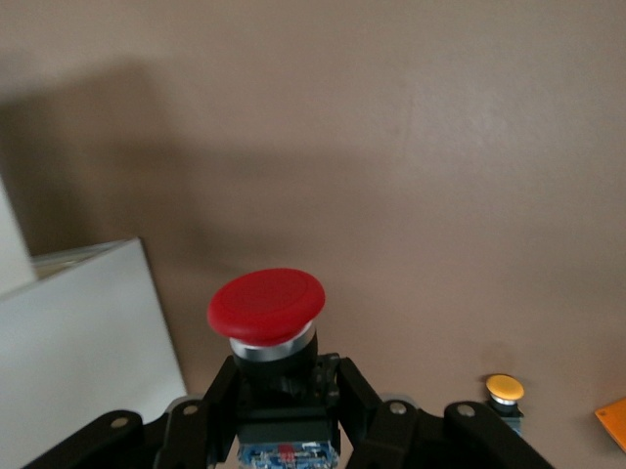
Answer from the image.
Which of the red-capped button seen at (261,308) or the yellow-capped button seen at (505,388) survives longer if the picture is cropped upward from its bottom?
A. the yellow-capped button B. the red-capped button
B
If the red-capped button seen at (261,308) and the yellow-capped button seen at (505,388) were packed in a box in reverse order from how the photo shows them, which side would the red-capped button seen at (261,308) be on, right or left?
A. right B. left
A
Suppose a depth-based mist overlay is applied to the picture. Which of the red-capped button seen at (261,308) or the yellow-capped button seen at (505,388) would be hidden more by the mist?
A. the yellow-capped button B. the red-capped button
A
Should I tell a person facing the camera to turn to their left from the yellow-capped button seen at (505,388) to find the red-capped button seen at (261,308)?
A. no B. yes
A
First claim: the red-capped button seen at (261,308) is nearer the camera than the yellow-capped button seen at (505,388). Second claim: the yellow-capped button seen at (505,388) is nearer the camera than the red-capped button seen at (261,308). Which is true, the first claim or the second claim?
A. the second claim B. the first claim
B
